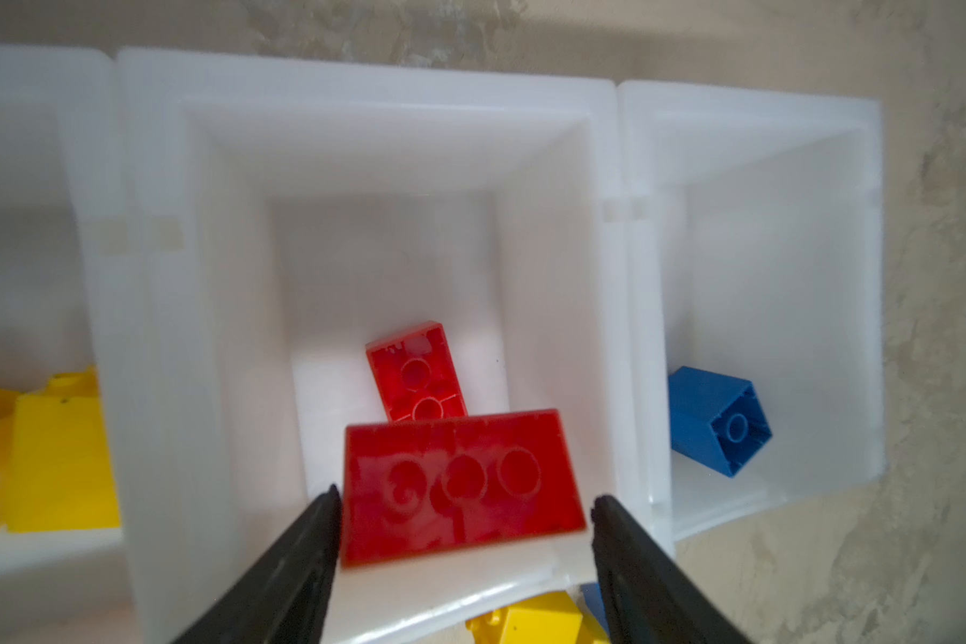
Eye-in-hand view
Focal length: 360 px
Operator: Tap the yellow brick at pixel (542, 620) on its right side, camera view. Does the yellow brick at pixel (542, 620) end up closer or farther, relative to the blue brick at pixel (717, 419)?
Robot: farther
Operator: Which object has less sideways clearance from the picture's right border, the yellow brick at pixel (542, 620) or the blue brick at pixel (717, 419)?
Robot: the blue brick
